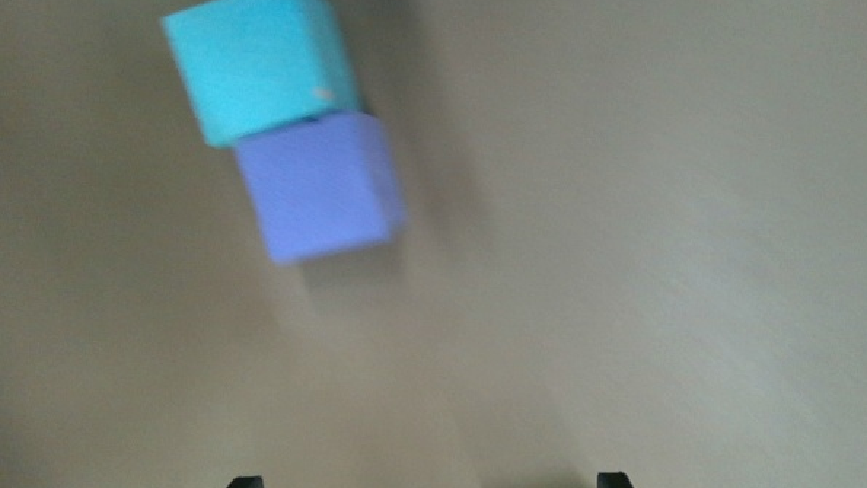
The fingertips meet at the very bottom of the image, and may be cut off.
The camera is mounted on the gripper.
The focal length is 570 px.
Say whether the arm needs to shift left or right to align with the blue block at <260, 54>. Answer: left
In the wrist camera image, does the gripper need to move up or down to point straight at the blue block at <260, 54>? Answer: up
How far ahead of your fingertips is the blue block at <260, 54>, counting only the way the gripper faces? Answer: 10.7 centimetres
